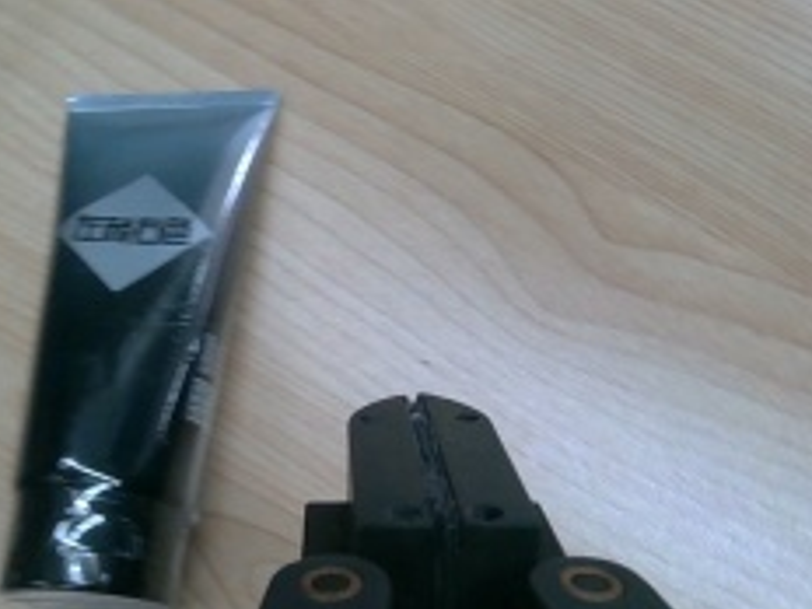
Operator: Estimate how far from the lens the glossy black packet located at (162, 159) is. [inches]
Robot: 8.0
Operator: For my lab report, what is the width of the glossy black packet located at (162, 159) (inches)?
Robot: 1.6
